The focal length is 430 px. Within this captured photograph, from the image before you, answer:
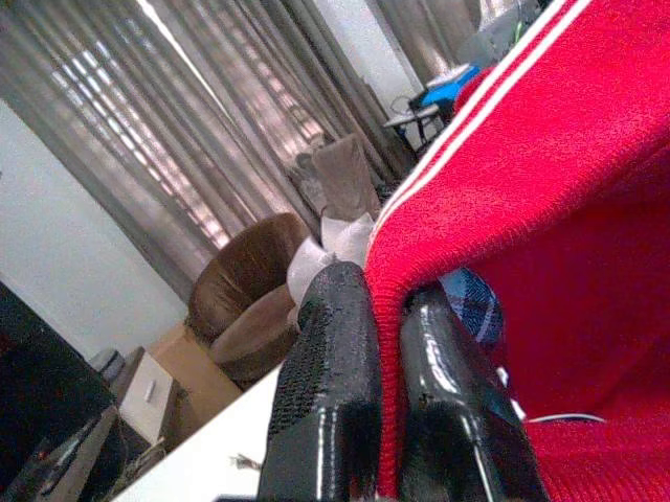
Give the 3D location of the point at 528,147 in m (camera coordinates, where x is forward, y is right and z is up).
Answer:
(0.088, 0.040, 0.022)

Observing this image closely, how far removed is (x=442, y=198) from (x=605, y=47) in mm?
53

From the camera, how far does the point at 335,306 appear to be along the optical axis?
0.233 ft

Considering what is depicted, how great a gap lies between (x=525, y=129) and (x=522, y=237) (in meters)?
0.030

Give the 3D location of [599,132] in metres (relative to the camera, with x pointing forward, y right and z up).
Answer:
(0.082, 0.051, 0.024)

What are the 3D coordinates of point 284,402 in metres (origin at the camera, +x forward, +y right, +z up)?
(0.062, -0.008, -0.021)

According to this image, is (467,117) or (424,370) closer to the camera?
(424,370)

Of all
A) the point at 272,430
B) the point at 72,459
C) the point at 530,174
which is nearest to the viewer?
the point at 272,430

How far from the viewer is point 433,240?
7.7 cm

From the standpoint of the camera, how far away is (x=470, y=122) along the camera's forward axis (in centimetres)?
10.3

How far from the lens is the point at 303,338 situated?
6.9 centimetres

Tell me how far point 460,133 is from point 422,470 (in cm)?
7.5

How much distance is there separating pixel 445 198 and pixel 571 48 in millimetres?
51

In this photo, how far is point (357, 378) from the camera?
60mm

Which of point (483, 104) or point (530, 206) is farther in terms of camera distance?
point (483, 104)

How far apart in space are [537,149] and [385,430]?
6.3 cm

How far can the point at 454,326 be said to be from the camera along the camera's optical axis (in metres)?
0.067

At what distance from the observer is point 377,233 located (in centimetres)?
9.0

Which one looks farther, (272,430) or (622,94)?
(622,94)

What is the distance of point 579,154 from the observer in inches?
3.16

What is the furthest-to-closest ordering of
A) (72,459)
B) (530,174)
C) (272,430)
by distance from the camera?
(72,459) → (530,174) → (272,430)

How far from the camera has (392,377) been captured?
7.1 centimetres

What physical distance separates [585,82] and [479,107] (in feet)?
0.075
